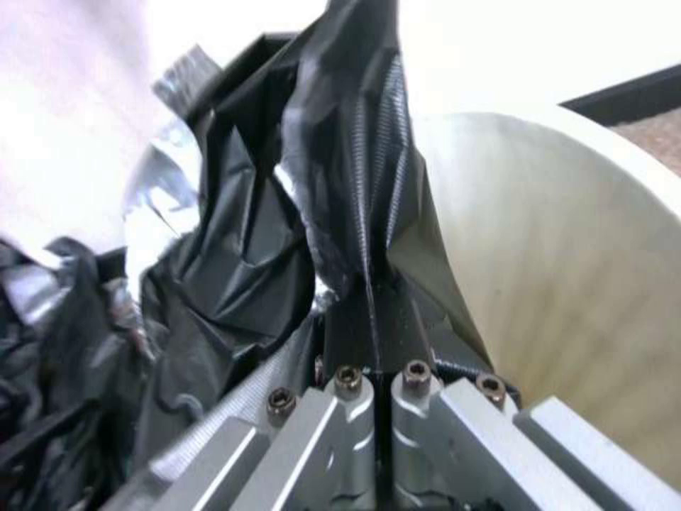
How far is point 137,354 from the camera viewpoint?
1.724 feet

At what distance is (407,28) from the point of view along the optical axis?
368 millimetres
